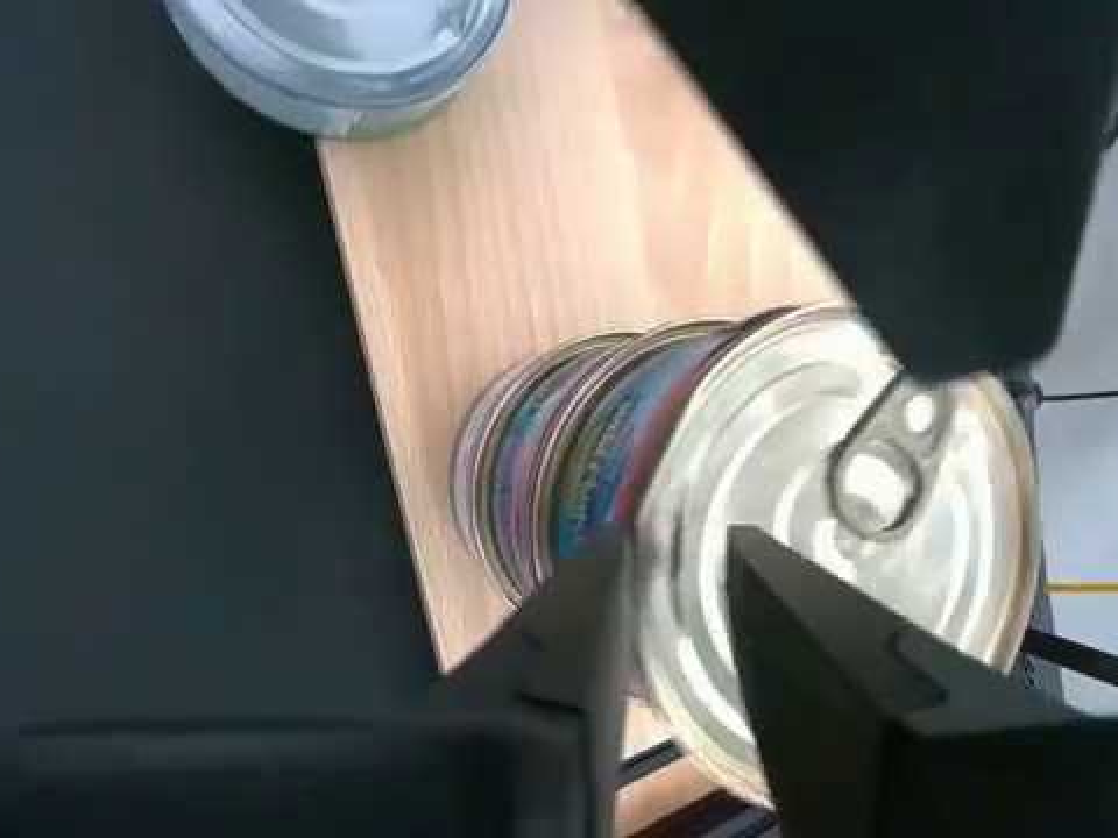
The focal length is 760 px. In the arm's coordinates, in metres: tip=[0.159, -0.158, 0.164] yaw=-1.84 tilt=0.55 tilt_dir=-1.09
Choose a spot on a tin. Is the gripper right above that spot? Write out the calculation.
Tin: at (748, 469)
Where the gripper would land: (662, 545)
Gap right in the picture ≈ 0.015 m
Gap up in the picture ≈ 0.012 m
Picture right, in the arm's axes = (cos(yaw), sin(yaw)) = (cos(-1.84), sin(-1.84)) = (-0.266, -0.964)
Picture up, in the arm's axes = (-sin(yaw), cos(yaw)) = (0.964, -0.266)
Move = gap right × picture right + gap up × picture up = 0.015 × (-0.266, -0.964) + 0.012 × (0.964, -0.266) = (0.008, -0.018) m
Goal = tip + move = (0.159, -0.158) + (0.008, -0.018) = (0.167, -0.176) m
Distance to move = √(0.008² + (-0.018)²) = 0.01970 m
Lined up (within 0.02 m)? 0.01970 < 0.02, so yes
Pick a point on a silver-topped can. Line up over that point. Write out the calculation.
Silver-topped can: at (345, 66)
Where the gripper would land: (662, 545)
Gap right in the picture ≈ -0.038 m
Gap up in the picture ≈ 0.101 m
Picture right, in the arm's axes = (cos(yaw), sin(yaw)) = (cos(-1.84), sin(-1.84)) = (-0.266, -0.964)
Picture up, in the arm's axes = (-sin(yaw), cos(yaw)) = (0.964, -0.266)
Move = gap right × picture right + gap up × picture up = -0.038 × (-0.266, -0.964) + 0.101 × (0.964, -0.266) = (0.107, 0.010) m
Goal = tip + move = (0.159, -0.158) + (0.107, 0.010) = (0.266, -0.148) m
Distance to move = √(0.107² + 0.010²) = 0.107 m
Lined up already (within 0.02 m)? 0.107 ≥ 0.02, so no
